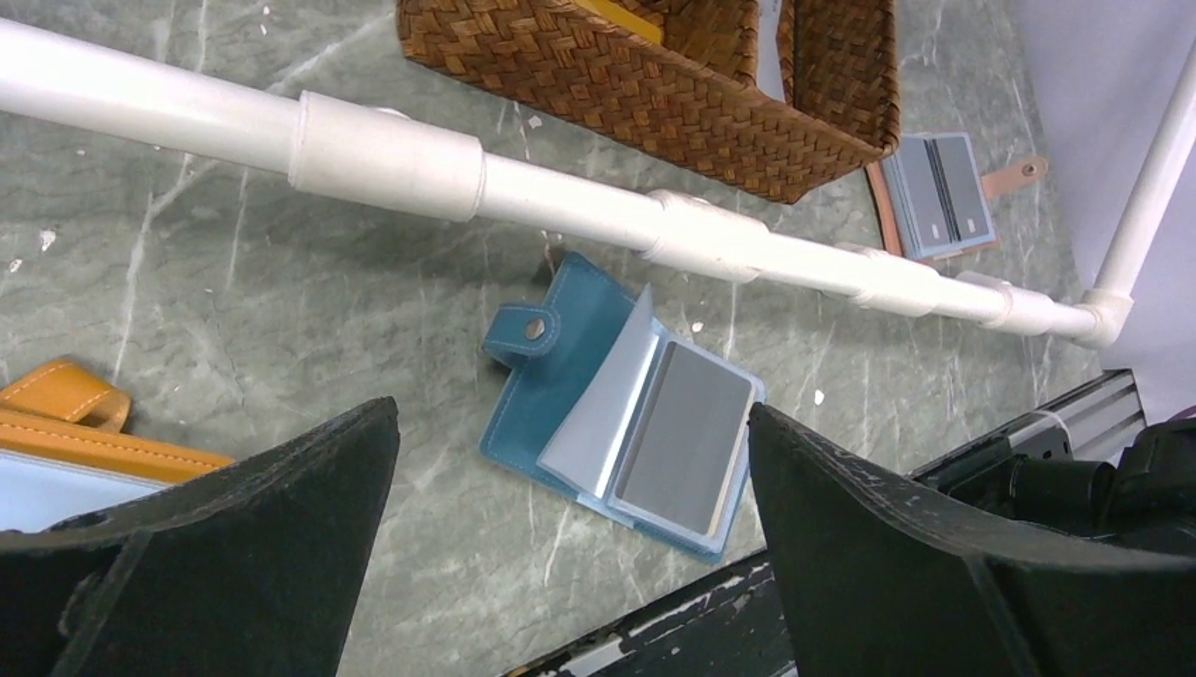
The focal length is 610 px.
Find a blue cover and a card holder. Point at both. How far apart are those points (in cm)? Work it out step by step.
Blue cover: pixel (583, 282), depth ~ 28.9 cm
Card holder: pixel (617, 426), depth ~ 29.1 cm
Offset in the image plane ~ 7.0 cm
Depth offset = 29.1 - 28.9 = 0.2 cm
Total distance = sqrt(offset in the image plane**2 + depth offset**2) = sqrt(7.0**2 + 0.2**2) = 7.0 cm
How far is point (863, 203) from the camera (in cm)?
44.6
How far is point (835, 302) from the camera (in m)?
0.415
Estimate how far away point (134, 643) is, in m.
0.065
